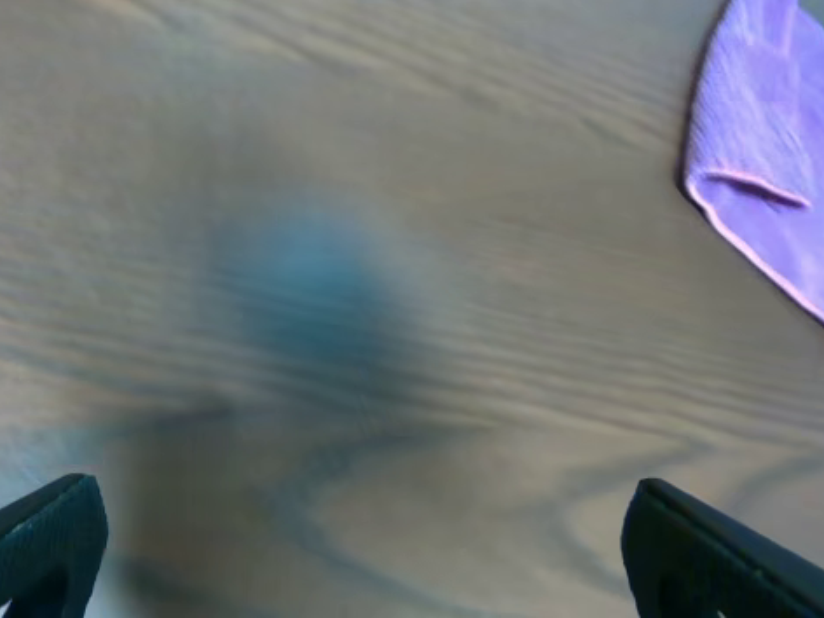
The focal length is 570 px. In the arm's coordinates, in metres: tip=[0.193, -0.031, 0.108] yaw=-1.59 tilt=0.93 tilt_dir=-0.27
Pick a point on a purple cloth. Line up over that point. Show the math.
Purple cloth: pixel (798, 171)
Spot straight below the gripper: (250, 535)
Error right in the picture ≈ 0.329 m
Error up in the picture ≈ 0.221 m
Picture right, in the arm's axes = (cos(yaw), sin(yaw)) = (cos(-1.59), sin(-1.59)) = (-0.019, -1.000)
Picture up, in the arm's axes = (-sin(yaw), cos(yaw)) = (1.000, -0.019)
Move = error right × picture right + error up × picture up = 0.329 × (-0.019, -1.000) + 0.221 × (1.000, -0.019) = (0.215, -0.333) m
Target = tip + move = (0.193, -0.031) + (0.215, -0.333) = (0.408, -0.364) m
Distance to move = √(0.215² + (-0.333)²) = 0.396 m
Already lined up (within 0.02 m)? 0.396 ≥ 0.02, so no
